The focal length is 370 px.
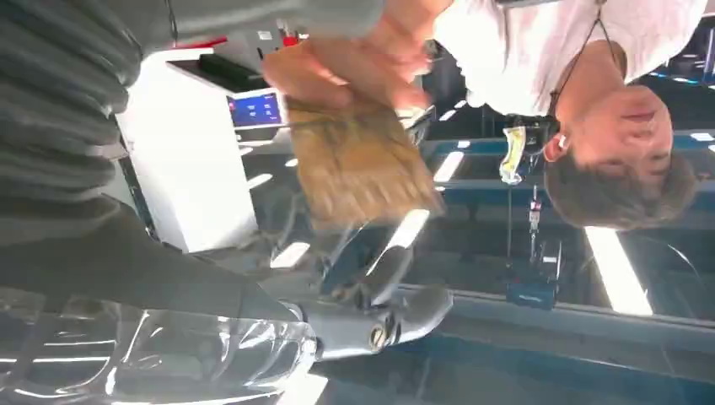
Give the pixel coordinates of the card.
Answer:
(362,164)

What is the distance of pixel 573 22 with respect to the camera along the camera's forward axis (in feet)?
2.076

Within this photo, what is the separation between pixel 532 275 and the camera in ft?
6.377

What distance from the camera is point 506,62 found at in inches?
26.26

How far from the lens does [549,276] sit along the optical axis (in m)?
1.913

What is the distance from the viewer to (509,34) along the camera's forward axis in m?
0.644
